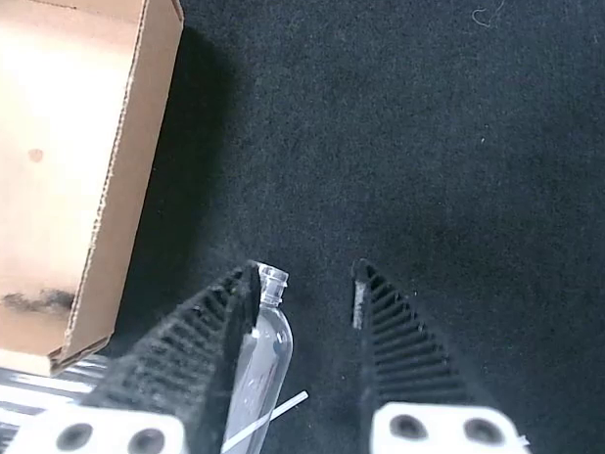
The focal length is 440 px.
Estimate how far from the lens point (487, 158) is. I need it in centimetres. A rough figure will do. Looks like 20 cm.
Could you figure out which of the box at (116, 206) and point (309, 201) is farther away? Point (309, 201) lies farther out.
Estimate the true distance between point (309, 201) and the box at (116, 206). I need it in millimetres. Somewhere around 82 mm.
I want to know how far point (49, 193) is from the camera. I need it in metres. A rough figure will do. Somewhere near 0.20 m.
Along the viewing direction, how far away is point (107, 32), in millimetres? About 201 mm from the camera.
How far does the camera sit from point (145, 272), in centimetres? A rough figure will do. 20 cm.
